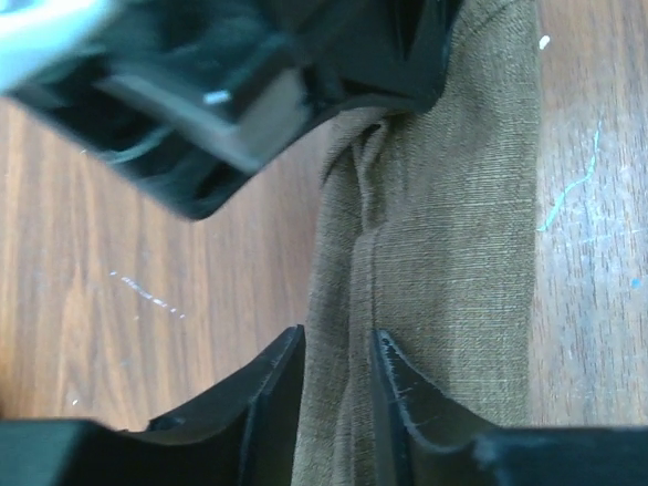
Input: How far is it, along the gripper's heading, from the fingertips to the cloth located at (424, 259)? A rough figure will do.
Output: 0.02 m along the approach axis.
Input: Tell me which way, left or right, the TCP should go for the cloth.
Output: From what I can see, right.
